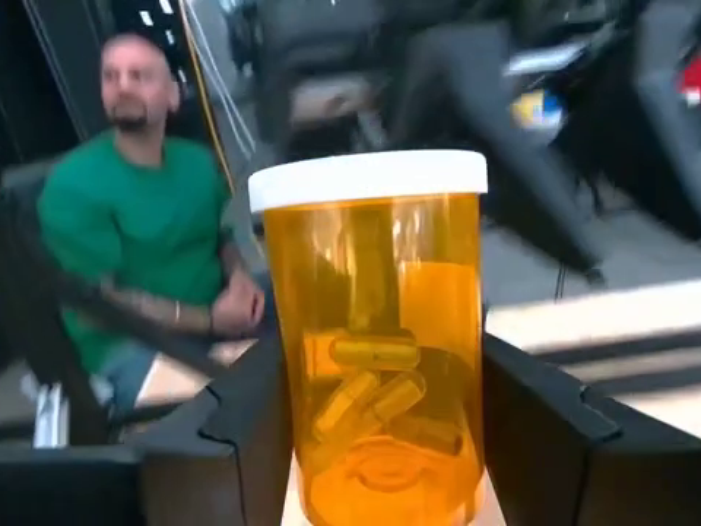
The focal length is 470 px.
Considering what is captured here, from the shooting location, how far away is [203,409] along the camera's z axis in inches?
2.65

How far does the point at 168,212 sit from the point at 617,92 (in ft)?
3.174

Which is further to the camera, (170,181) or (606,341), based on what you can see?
(170,181)

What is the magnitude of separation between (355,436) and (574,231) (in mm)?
88

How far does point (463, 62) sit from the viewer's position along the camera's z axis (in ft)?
0.446

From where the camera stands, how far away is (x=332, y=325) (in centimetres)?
7.9

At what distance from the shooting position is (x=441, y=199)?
0.077 metres

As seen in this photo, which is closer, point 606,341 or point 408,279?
point 408,279

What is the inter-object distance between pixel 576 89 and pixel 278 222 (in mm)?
155

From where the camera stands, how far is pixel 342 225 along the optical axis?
0.248 feet

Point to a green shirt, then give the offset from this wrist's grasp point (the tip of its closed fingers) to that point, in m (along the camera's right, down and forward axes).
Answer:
(152, 234), offset (-0.422, -0.078, 0.870)

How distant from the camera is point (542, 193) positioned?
0.438 feet

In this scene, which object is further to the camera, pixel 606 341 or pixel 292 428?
pixel 606 341

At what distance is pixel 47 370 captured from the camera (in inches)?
16.56

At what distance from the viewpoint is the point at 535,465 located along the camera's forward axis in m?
0.072

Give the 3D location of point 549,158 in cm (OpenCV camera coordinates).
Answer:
(5.8, -3.0, 13.8)

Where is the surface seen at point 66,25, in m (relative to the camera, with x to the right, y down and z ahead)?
(-1.419, -1.184, 2.318)
